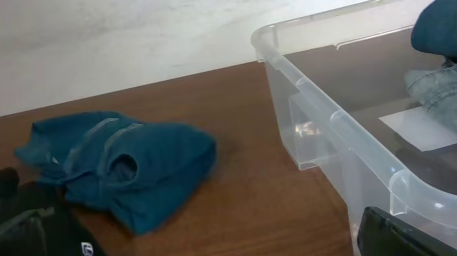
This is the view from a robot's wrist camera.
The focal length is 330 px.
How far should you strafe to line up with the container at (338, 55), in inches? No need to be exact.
6 to the right

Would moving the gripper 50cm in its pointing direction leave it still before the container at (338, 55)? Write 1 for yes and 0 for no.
0

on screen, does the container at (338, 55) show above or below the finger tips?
above

